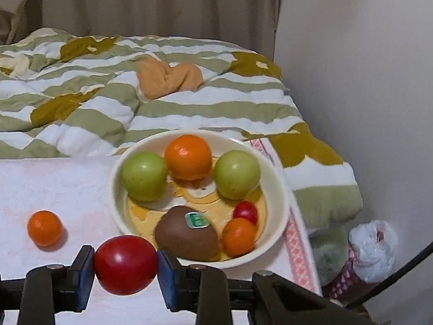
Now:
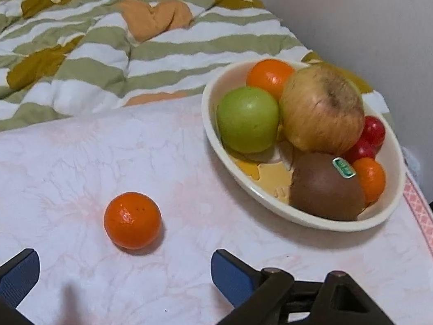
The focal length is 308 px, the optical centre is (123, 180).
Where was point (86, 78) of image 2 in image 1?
[88, 127]
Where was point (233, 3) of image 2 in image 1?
[247, 69]
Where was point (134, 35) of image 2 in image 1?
[144, 93]
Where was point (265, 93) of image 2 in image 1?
[161, 160]
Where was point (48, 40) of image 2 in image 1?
[73, 86]
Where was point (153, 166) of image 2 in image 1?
[78, 199]
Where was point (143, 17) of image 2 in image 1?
[156, 77]
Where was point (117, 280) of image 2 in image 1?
[28, 262]
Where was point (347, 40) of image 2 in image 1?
[348, 112]
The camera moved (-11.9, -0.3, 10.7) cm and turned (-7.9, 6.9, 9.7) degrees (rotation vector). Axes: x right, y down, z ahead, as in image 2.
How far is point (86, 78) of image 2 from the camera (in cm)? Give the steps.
In image 1: (88, 127)
Lens distortion: too large to triangulate
Estimated depth ≈ 55.8 cm
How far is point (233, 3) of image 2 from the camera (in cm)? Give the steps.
In image 1: (247, 69)
Lens distortion: too large to triangulate
Estimated depth ≈ 82.3 cm
